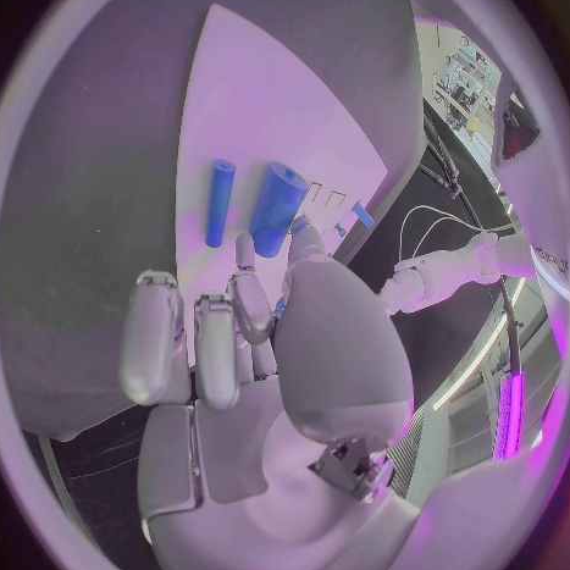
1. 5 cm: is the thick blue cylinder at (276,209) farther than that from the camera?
Yes
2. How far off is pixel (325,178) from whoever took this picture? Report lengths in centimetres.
Roughly 17.3 cm
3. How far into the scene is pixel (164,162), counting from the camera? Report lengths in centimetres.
Roughly 6.8 cm
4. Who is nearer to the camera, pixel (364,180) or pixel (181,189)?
Pixel (181,189)
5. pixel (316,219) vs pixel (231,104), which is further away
Pixel (316,219)
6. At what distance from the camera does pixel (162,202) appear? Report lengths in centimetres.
Roughly 8.2 cm
